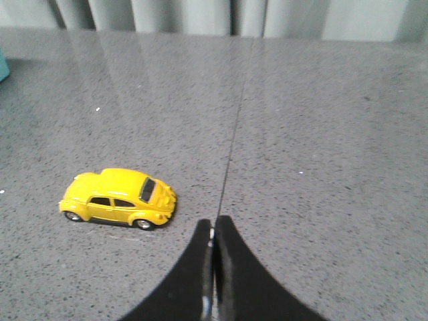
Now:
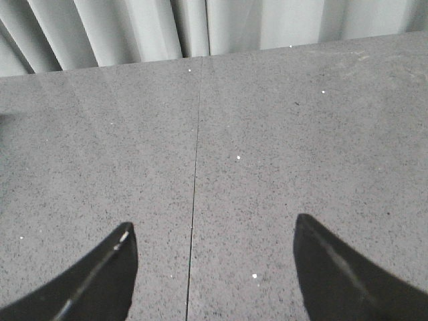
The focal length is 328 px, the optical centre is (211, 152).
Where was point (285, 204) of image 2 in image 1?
[349, 214]
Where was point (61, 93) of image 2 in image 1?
[89, 50]
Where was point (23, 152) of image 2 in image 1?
[31, 100]
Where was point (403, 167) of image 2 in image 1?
out of view
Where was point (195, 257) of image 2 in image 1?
hidden
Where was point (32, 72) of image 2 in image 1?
[64, 27]
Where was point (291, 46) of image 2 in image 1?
[361, 40]
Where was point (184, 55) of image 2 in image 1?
[233, 33]
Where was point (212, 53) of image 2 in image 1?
[266, 36]
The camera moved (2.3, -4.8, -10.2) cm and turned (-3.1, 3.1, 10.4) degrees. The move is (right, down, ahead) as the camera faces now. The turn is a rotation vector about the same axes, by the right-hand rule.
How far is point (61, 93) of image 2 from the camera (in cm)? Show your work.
Match in image 1: (89, 50)
Lens distortion: small
Corrected for the turn = (89, 50) rotated by (3.1, -3.1, -10.4) degrees = (47, 54)
Disparity in y = 54 - 93 = -39 px
Pixels from centre = 54 - 152 = -98 px
Depth = (focal length * move down - pixels from centre * move ahead) / disparity = (328 * (-4.8) - (-98) * (-10.2)) / (-39) = (-1574.4 - 999.6) / (-39) = -2574 / (-39) = 66.0 cm
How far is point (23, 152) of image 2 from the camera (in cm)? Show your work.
Match in image 1: (31, 100)
Lens distortion: small
Corrected for the turn = (31, 100) rotated by (3.1, -3.1, -10.4) degrees = (-3, 116)
Disparity in y = 116 - 152 = -36 px
Pixels from centre = 116 - 152 = -36 px
Depth = (focal length * move down - pixels from centre * move ahead) / disparity = (328 * (-4.8) - (-36) * (-10.2)) / (-36) = (-1574.4 - 367.2) / (-36) = -1941.6 / (-36) = 53.9 cm
